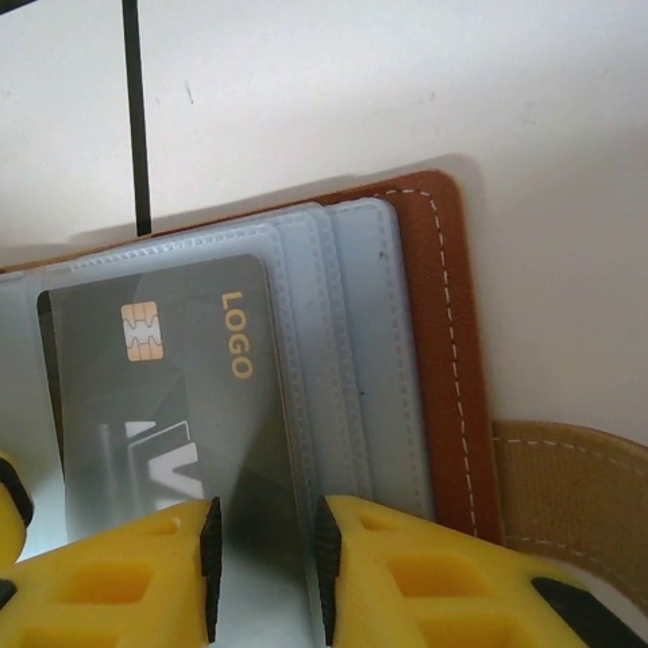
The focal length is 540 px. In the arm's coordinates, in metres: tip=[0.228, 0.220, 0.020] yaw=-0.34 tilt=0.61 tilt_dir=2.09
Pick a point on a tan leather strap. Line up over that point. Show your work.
Tan leather strap: at (593, 500)
Spot straight below the gripper: (270, 526)
Gap right in the picture ≈ 0.049 m
Gap up in the picture ≈ 0.009 m
Picture right, in the arm's axes = (cos(yaw), sin(yaw)) = (cos(-0.34), sin(-0.34)) = (0.943, -0.333)
Picture up, in the arm's axes = (-sin(yaw), cos(yaw)) = (0.333, 0.943)
Move = gap right × picture right + gap up × picture up = 0.049 × (0.943, -0.333) + 0.009 × (0.333, 0.943) = (0.049, -0.008) m
New position = tip + move = (0.228, 0.220) + (0.049, -0.008) = (0.277, 0.212) m
Length of the move = √(0.049² + (-0.008)²) = 0.050 m
Already lined up (within 0.02 m)? 0.050 ≥ 0.02, so no
